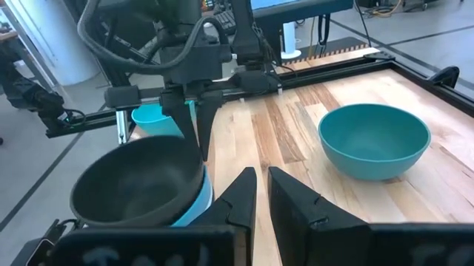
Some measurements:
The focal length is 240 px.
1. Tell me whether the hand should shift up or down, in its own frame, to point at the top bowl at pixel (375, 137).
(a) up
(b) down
(b) down
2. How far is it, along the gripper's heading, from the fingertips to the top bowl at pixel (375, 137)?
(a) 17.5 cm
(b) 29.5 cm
(b) 29.5 cm
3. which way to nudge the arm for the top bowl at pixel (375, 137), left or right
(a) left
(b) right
(b) right
